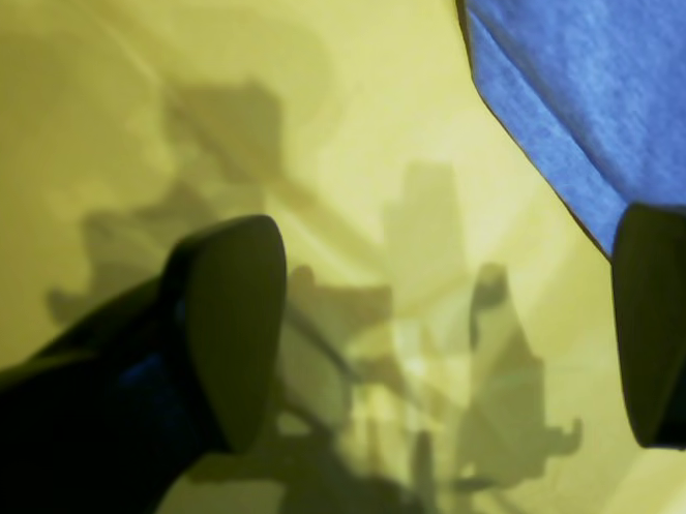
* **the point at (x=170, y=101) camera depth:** 9.7 inches
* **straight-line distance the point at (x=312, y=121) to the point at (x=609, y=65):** 4.8 inches
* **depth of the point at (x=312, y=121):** 9.4 inches
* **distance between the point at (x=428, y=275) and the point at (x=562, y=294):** 2.3 inches
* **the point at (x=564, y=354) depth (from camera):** 9.3 inches
